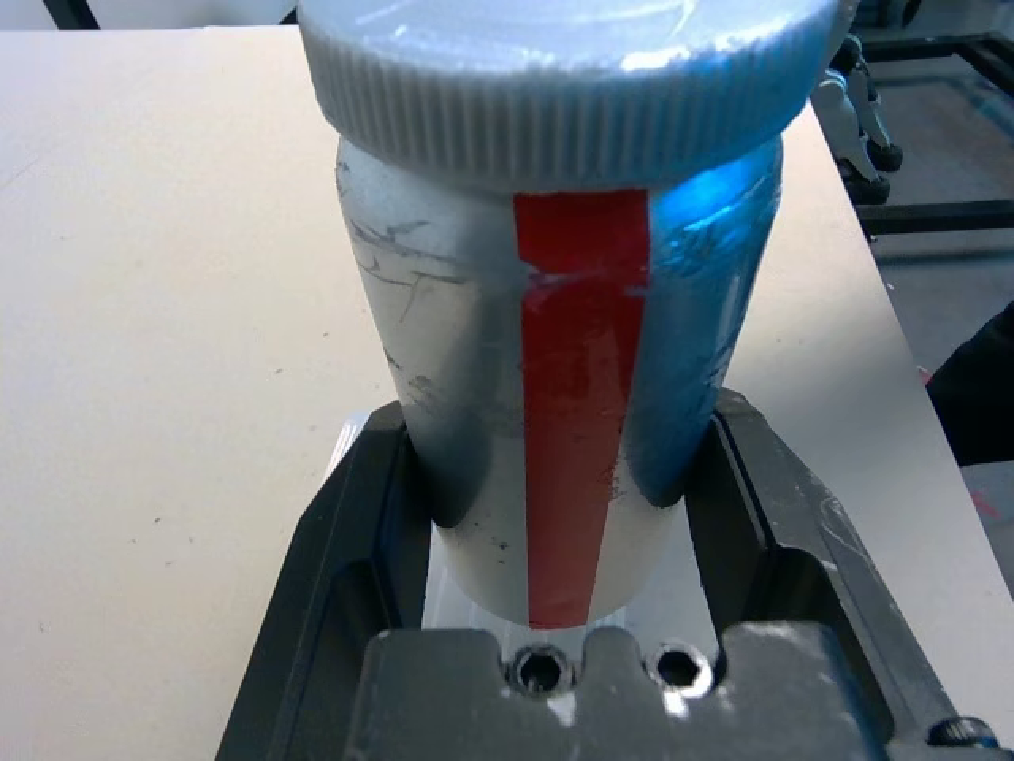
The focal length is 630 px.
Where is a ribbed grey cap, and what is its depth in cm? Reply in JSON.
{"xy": [533, 95], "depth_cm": 5.8}
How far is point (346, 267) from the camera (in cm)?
34.9
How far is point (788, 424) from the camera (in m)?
0.262
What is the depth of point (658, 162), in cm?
6.3
